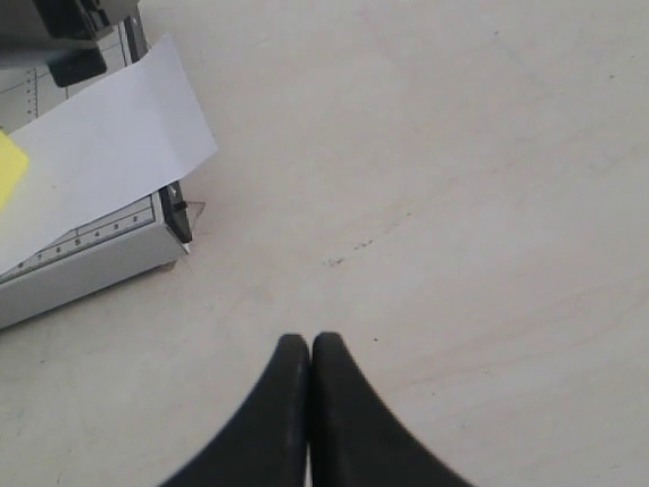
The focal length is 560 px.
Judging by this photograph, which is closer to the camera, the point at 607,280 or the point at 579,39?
the point at 607,280

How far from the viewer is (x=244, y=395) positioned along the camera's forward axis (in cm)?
25.8

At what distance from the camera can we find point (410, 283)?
0.880ft

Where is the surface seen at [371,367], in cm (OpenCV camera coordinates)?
(2.1, 5.5, 25.2)

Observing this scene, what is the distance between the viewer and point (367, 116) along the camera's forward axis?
327 mm

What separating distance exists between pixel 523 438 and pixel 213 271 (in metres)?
0.16

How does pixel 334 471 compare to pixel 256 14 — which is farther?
pixel 256 14

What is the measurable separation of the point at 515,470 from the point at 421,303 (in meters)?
0.08

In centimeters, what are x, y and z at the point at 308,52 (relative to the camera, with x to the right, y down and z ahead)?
(-1.1, -12.6, 36.6)

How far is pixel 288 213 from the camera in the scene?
304 mm

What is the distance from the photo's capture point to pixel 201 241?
1.005ft

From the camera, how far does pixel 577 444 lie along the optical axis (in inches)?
8.72

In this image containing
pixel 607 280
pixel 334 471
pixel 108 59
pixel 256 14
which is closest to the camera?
pixel 334 471

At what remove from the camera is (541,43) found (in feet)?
1.08

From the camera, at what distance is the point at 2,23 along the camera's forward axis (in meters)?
0.14

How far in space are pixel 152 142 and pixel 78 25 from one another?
4.10 inches

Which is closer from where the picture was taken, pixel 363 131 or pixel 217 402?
pixel 217 402

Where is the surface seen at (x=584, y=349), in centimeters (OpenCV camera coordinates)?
(10.7, 4.3, 23.8)

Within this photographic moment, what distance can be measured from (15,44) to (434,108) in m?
0.23

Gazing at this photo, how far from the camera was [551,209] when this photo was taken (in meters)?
0.27

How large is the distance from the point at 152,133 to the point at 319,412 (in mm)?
244

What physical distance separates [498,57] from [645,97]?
8.0 cm

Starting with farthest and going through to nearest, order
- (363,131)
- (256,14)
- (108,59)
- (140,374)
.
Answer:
(256,14), (108,59), (363,131), (140,374)
